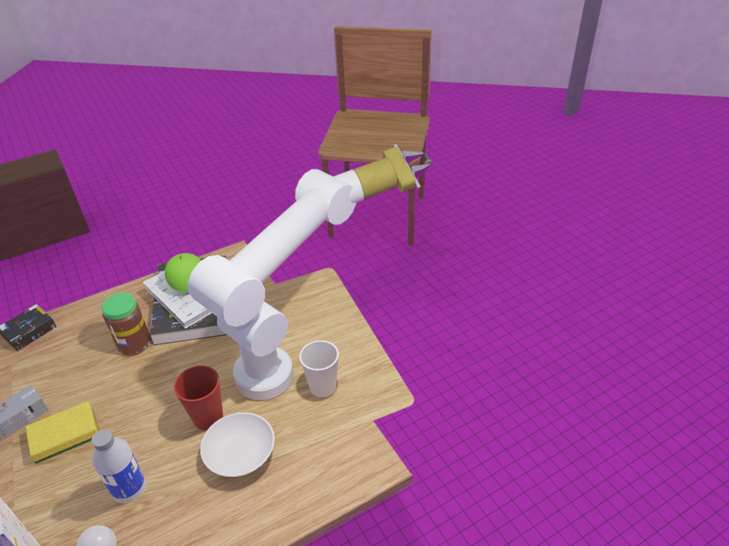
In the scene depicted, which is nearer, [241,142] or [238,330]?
[238,330]

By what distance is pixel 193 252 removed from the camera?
9.608ft

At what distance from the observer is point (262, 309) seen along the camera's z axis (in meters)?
1.084

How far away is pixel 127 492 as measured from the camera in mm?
1016

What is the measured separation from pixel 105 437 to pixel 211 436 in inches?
7.59

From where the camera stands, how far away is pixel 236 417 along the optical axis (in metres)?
1.120

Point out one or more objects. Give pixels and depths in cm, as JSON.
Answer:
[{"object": "bowl", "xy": [237, 444], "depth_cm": 110.5}, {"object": "cup", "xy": [317, 359], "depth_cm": 118.6}]

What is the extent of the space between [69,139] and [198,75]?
105.1cm

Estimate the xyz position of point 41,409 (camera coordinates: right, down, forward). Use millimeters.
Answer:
(-600, 253, 1164)

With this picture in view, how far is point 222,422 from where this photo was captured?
43.80 inches

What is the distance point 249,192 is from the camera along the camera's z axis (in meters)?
3.289

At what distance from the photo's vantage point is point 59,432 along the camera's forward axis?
1110mm

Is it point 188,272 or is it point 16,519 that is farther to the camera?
point 188,272

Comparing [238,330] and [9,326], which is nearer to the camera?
[238,330]

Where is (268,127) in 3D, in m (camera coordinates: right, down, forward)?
(-0.582, -0.881, 3.800)

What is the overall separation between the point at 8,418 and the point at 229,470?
16.47 inches

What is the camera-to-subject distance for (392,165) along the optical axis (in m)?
1.279

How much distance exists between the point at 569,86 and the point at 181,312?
10.175 feet
